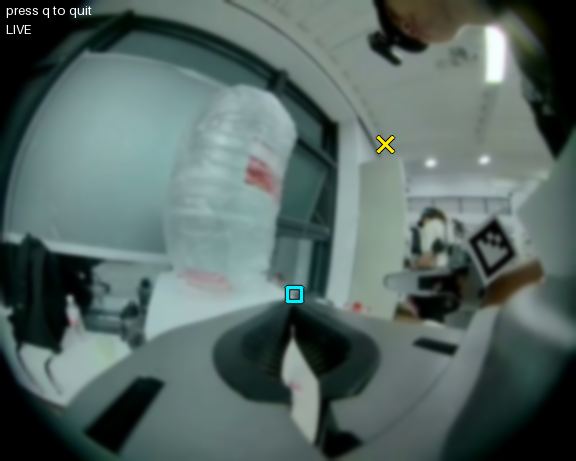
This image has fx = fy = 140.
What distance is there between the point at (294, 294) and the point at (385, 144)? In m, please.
About 2.98 m

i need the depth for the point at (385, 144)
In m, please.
About 2.00 m

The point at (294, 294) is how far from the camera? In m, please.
About 1.36 m

